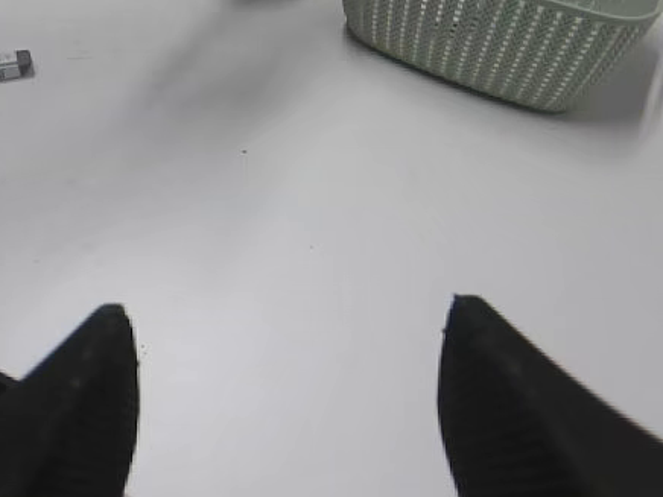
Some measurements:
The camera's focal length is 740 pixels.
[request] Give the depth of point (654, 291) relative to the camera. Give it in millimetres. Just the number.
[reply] 414
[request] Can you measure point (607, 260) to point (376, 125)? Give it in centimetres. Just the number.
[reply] 15.6
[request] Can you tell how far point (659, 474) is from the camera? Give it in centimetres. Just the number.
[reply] 7.6
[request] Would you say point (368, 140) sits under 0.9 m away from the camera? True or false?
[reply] true
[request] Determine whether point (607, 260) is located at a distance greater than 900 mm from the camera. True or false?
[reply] false
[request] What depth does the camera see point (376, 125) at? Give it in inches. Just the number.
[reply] 18.3
